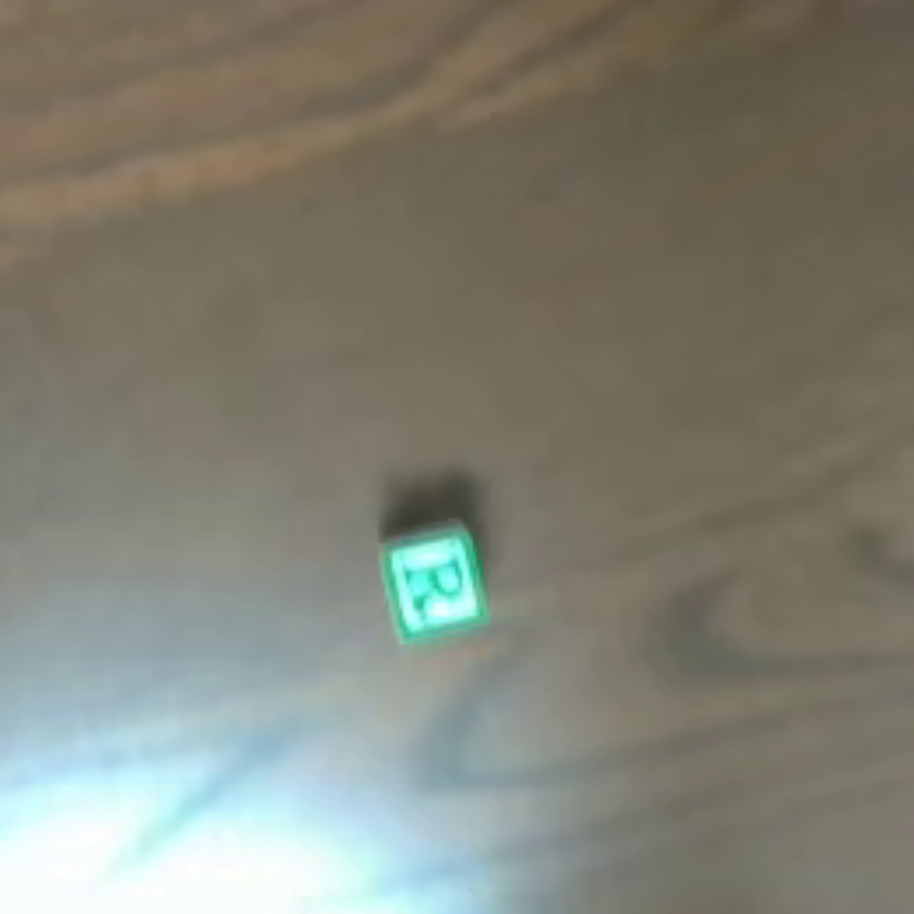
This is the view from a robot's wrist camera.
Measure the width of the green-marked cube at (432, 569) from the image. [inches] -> 1.1 inches
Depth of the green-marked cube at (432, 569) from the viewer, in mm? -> 367 millimetres
